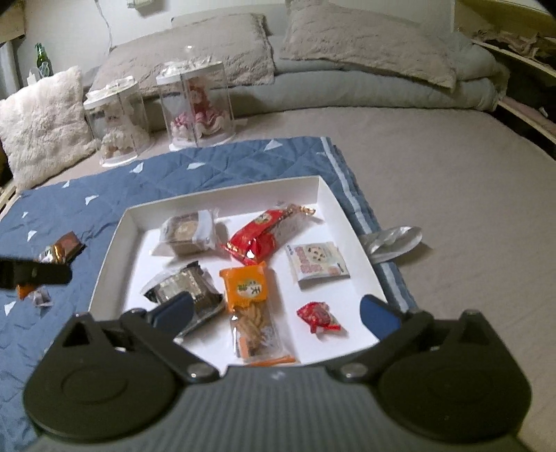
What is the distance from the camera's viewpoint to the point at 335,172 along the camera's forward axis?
47.4cm

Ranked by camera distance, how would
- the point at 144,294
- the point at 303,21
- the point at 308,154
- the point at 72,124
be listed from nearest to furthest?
the point at 144,294 < the point at 308,154 < the point at 72,124 < the point at 303,21

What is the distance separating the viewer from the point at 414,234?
0.33 meters

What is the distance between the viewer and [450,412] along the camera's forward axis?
0.04m

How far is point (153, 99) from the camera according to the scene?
0.72 metres

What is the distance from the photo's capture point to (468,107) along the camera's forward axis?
0.81m

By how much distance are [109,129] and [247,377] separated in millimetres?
822

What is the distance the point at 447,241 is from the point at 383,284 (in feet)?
0.54

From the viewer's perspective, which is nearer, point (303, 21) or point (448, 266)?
point (448, 266)

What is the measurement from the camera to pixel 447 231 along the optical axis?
0.37 meters

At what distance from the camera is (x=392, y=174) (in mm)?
492

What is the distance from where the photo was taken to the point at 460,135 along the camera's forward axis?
0.65 meters

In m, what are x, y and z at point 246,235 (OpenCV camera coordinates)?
(-0.041, -0.002, 0.334)

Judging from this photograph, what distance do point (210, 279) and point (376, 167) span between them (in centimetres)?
41.2

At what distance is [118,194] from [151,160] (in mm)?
133

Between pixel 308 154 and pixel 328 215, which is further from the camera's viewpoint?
pixel 308 154

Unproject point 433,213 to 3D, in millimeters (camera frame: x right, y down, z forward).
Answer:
(280, -43, 403)
